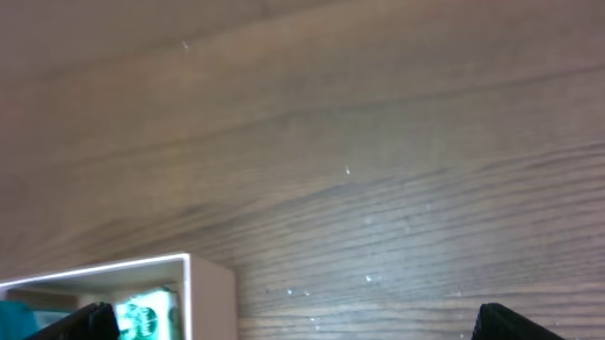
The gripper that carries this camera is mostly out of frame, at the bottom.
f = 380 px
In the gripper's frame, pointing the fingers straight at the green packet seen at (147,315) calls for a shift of 14 cm to the left and 19 cm down.
